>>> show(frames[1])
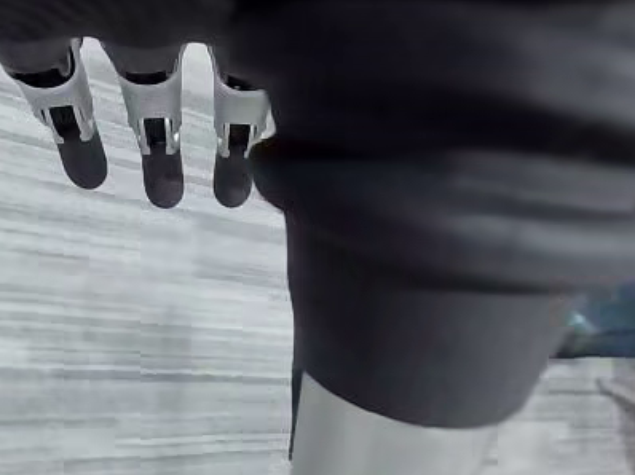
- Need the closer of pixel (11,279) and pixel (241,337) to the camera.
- Pixel (11,279).
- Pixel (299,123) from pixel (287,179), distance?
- About 0.8 cm.
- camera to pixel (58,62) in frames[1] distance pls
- About 11.2 cm.
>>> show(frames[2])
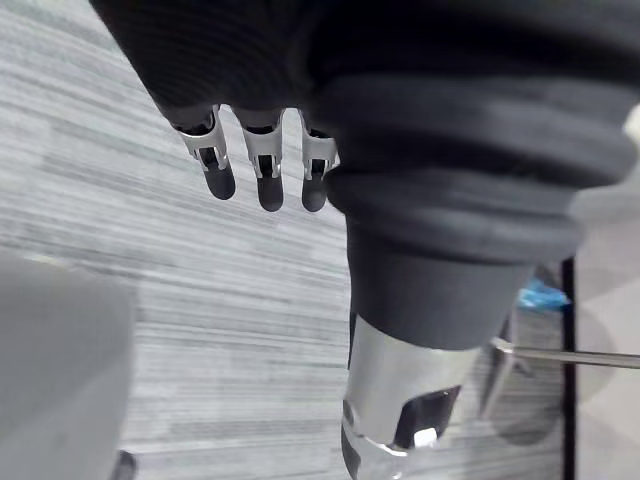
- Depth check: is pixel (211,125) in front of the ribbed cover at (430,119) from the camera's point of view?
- No.
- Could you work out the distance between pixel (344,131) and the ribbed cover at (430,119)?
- About 1.7 cm.
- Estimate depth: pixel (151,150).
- About 53.3 cm.
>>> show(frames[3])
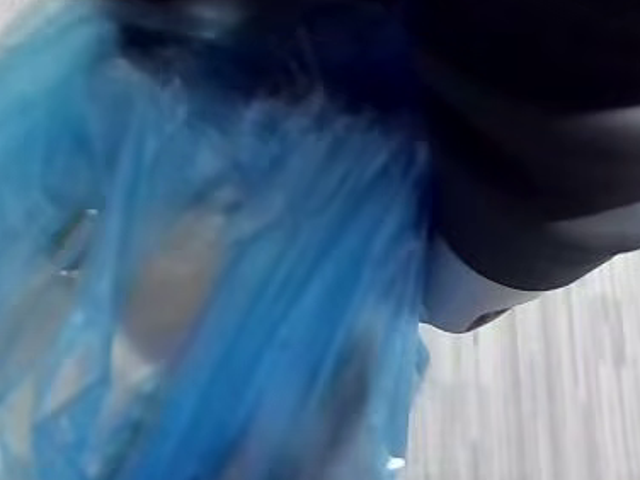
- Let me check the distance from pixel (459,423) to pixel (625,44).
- About 90.8 cm.
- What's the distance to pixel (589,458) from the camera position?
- About 105.1 cm.
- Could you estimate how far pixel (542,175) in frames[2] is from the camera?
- About 5.6 cm.
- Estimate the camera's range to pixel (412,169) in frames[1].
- About 6.4 cm.
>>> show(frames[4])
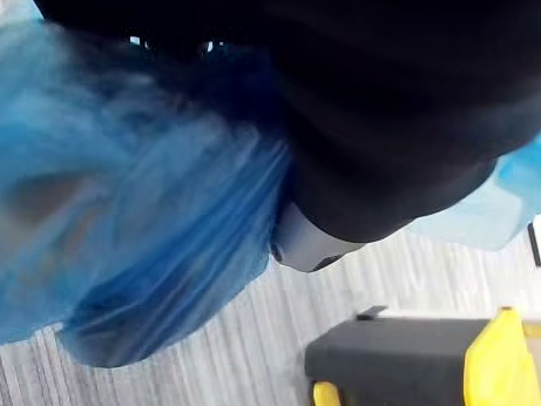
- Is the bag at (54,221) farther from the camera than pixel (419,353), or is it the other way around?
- Pixel (419,353).
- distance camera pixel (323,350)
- About 89.6 cm.
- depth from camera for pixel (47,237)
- About 7.6 cm.
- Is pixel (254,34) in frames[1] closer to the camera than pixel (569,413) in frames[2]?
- Yes.
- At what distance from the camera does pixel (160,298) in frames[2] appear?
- About 51.2 cm.
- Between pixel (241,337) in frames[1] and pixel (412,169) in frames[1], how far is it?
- About 66.6 cm.
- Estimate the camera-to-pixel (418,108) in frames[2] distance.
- About 5.3 cm.
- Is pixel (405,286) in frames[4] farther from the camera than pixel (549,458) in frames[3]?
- Yes.
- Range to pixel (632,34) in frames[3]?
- About 5.7 cm.
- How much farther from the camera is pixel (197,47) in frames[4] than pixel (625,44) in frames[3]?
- 2.3 cm.
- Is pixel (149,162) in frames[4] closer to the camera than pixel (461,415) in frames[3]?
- Yes.
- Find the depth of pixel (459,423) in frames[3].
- About 87.4 cm.
